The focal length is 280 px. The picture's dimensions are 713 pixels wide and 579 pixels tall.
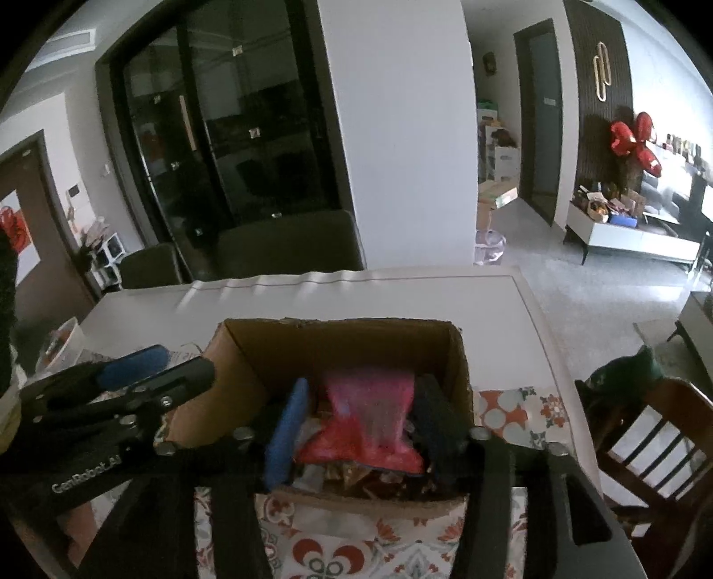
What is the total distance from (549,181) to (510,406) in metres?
3.001

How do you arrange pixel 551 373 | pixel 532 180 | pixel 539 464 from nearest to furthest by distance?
pixel 539 464 → pixel 551 373 → pixel 532 180

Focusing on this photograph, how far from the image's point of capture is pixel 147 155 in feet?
3.905

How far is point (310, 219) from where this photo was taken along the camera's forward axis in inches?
22.90

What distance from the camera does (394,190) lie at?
3.819 ft

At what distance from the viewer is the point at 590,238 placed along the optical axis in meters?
1.423

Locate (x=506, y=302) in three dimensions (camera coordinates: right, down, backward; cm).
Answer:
(25.4, -0.7, -43.1)

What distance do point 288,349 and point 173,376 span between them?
0.166m

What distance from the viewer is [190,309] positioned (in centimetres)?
56.3

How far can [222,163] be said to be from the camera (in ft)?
4.019

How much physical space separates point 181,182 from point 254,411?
1.693m

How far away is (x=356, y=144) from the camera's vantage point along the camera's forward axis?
1.037m

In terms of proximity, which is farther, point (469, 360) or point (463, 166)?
point (463, 166)

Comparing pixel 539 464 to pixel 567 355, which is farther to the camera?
pixel 567 355

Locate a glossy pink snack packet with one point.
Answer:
(370,414)

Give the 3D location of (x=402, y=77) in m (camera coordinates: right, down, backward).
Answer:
(0.168, -0.927, -0.815)

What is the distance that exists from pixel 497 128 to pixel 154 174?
11.660 feet

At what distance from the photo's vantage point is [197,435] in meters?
0.198
